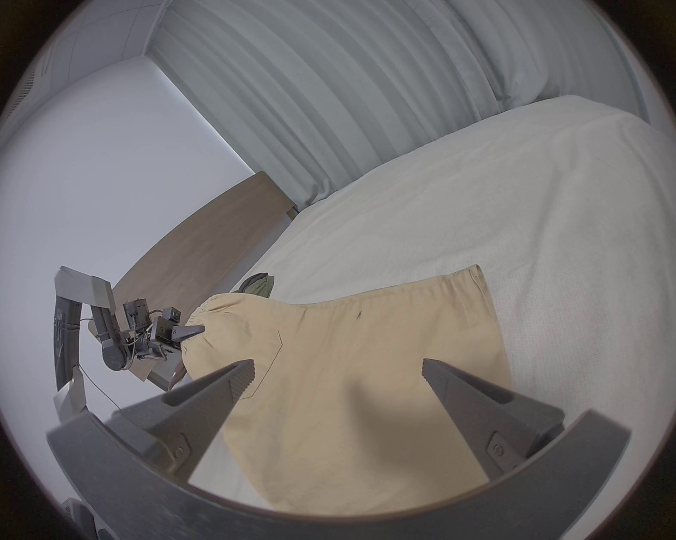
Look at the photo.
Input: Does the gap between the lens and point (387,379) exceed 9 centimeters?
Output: yes
